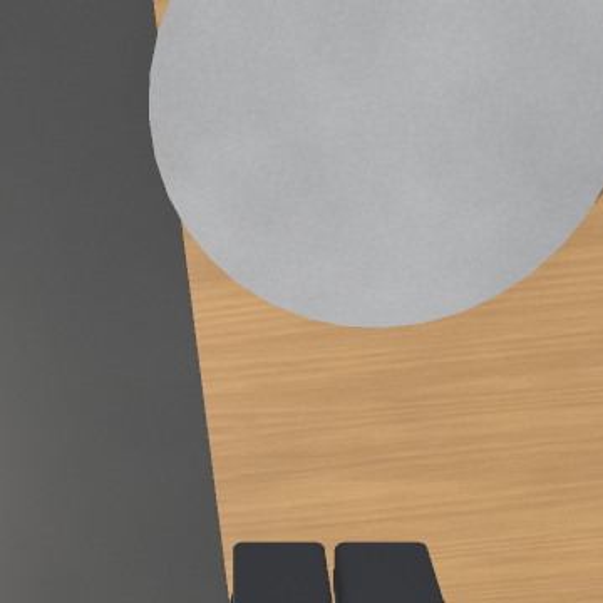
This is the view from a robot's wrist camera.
- wrist-cam end effector alignment to the coaster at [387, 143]: Right 1 inch; up 1 inch.
- jaw tip to the spot at [513, 573] distance: 5 inches.
- approach-axis distance from the fingertips to the coaster: 3 inches.
